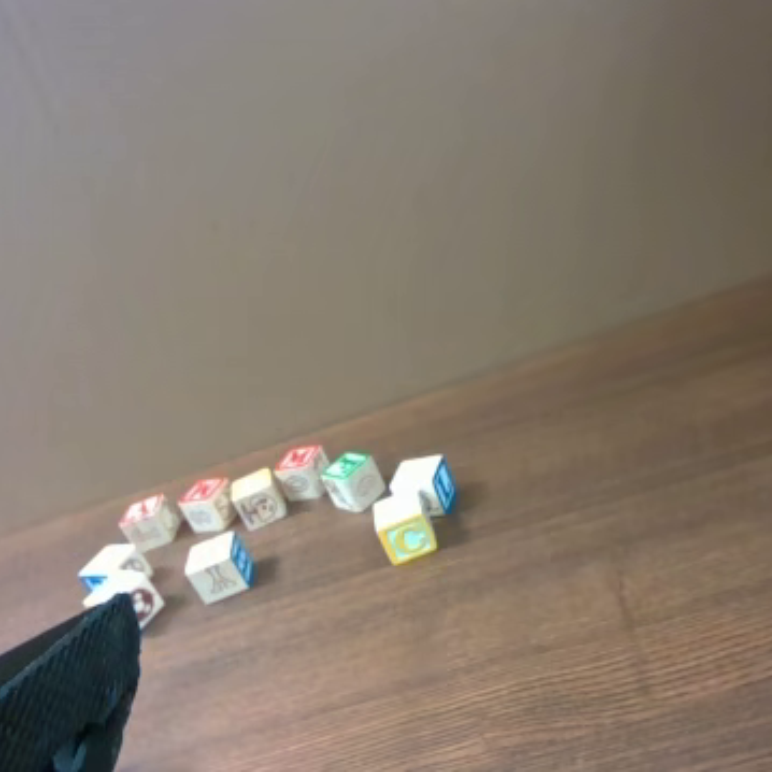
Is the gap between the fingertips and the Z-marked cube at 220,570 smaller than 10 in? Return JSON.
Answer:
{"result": false}
